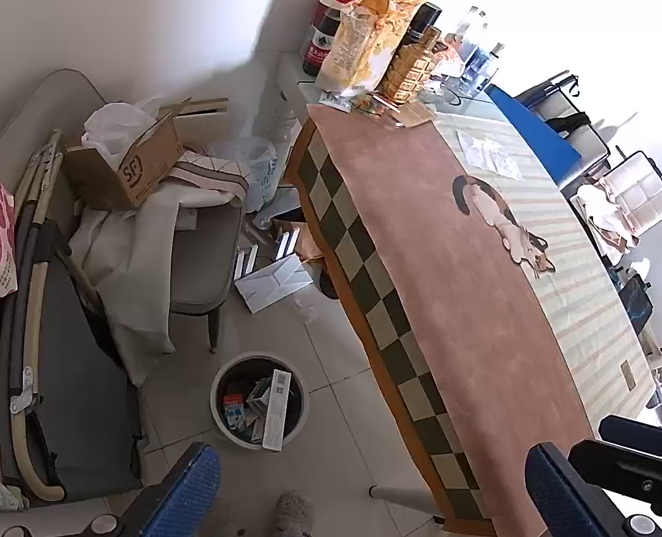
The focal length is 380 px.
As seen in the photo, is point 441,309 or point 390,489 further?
point 390,489

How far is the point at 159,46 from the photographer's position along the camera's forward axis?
0.66m

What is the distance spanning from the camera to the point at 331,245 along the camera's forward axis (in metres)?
0.77

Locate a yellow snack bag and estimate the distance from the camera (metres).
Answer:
[368,38], 0.641 metres

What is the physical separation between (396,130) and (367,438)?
0.94 meters

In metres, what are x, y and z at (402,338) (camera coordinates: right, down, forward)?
(0.120, 0.116, 0.613)

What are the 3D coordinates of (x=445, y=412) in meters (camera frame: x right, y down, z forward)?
(0.181, 0.228, 0.548)

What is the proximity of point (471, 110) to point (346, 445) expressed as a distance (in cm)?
110.1

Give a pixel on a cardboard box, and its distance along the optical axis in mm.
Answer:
[130,166], 611 mm

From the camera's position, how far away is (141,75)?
706 mm

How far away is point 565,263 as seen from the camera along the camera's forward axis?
0.77 metres

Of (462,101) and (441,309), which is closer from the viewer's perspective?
(441,309)

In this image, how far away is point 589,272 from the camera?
0.80m

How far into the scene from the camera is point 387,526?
1003 millimetres

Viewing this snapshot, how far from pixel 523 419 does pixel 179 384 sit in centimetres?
94.9

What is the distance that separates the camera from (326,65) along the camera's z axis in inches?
28.44

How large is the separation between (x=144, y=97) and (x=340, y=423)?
1112mm

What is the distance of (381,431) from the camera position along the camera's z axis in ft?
3.84

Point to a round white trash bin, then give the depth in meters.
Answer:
[258, 404], 0.889 meters

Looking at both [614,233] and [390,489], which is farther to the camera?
[614,233]
